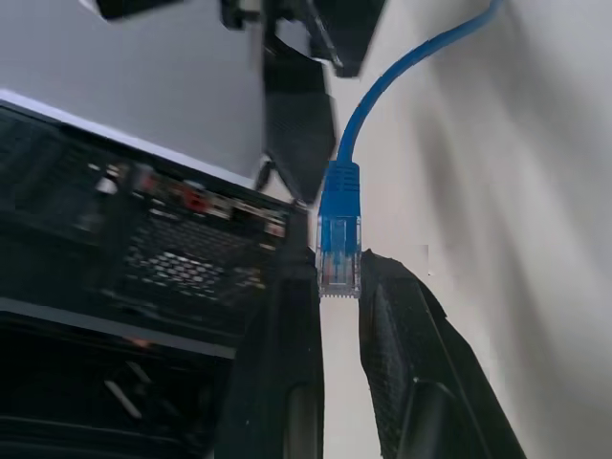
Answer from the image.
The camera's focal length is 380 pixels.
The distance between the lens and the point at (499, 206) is 15.7 cm.
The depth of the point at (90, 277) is 26.7 cm.
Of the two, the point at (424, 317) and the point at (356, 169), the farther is the point at (356, 169).
